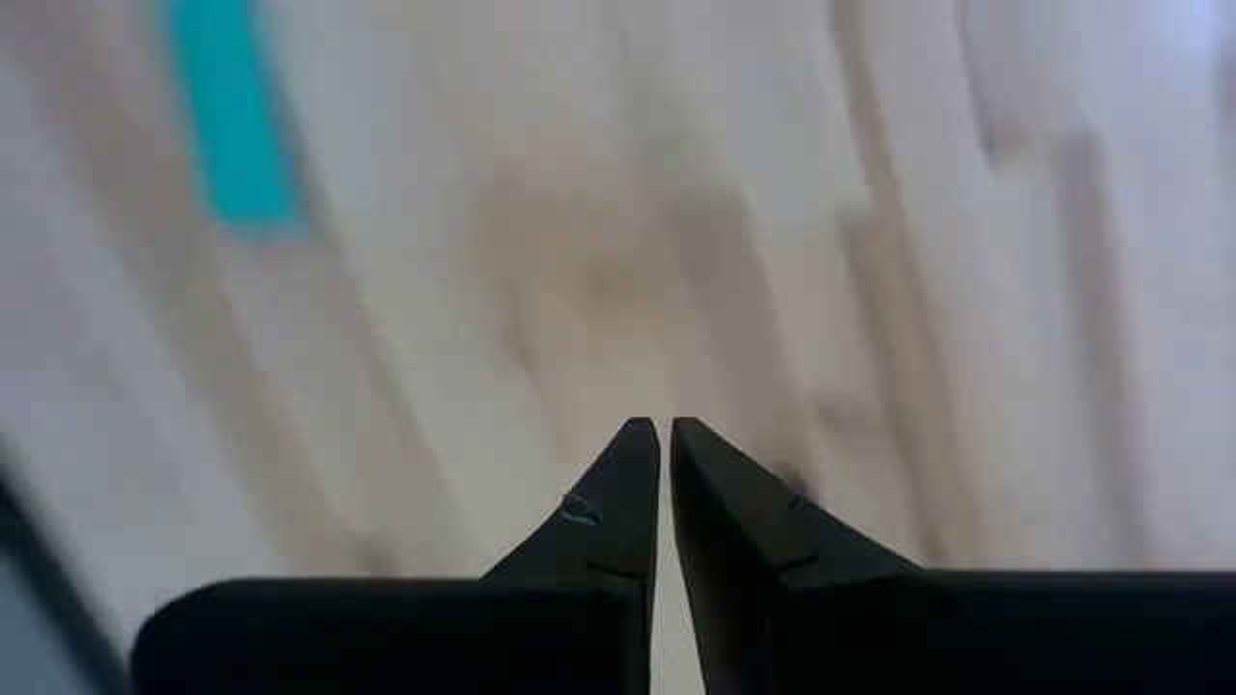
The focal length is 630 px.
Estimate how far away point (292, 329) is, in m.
0.22
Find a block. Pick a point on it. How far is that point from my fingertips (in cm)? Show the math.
Where the fingertips would meet: pixel (676, 450), depth: about 10.9 cm
Block: pixel (228, 111), depth: about 21.0 cm
Ahead = object depth - fingertip depth = 21.0 - 10.9 = 10.1 cm
Right of the fingertips: about -14.1 cm
Down from the fingertips: about -9.7 cm
Total distance = sqrt(ahead^2 + right^2 + down^2) = sqrt(10.1^2 + (-14.1)^2 + (-9.7)^2) = 19.9 cm
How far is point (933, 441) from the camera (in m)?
0.24
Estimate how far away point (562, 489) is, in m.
0.24
